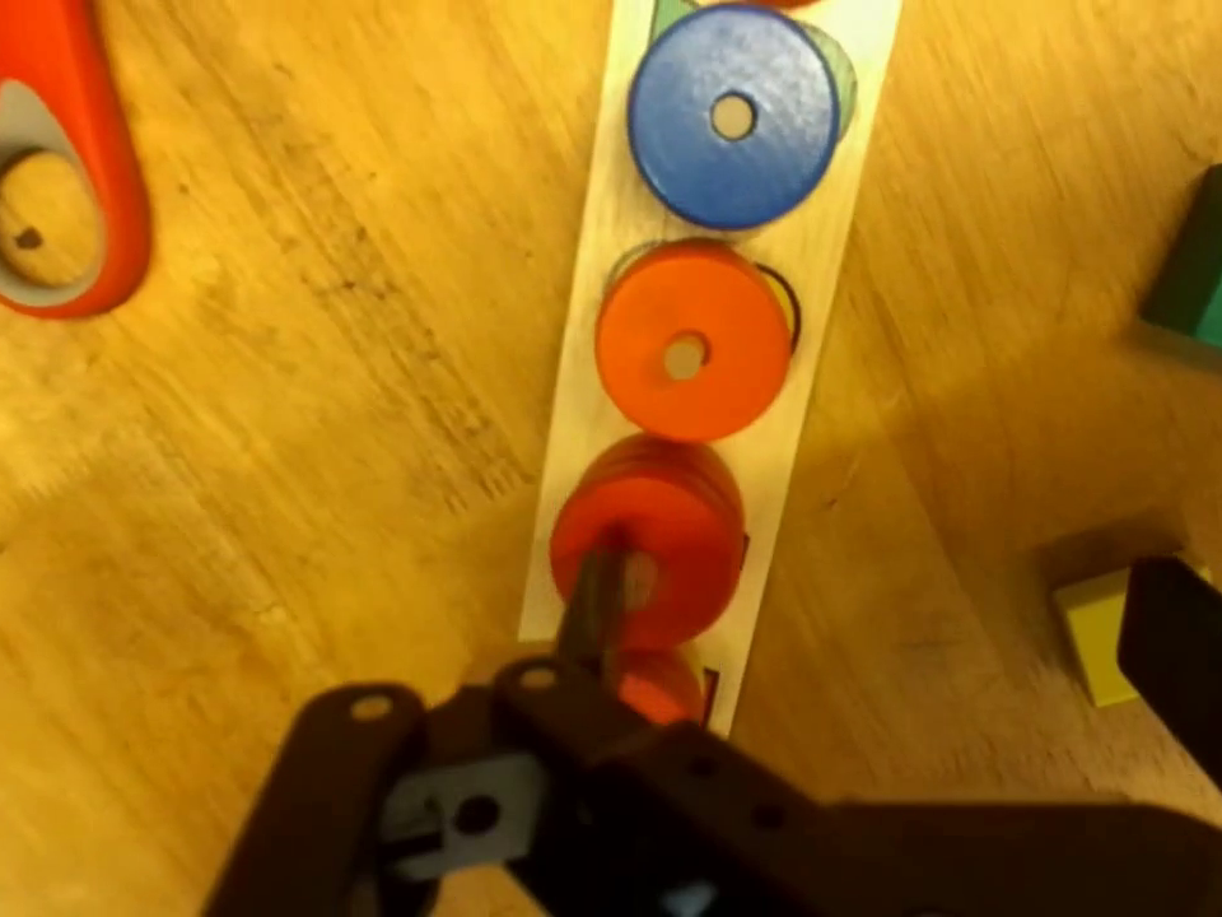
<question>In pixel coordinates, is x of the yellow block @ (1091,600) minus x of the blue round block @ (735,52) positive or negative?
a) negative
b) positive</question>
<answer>b)</answer>
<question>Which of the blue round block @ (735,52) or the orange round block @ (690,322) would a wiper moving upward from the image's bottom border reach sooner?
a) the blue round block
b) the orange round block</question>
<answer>b)</answer>
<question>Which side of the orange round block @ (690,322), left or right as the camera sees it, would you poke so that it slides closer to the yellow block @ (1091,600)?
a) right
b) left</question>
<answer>b)</answer>
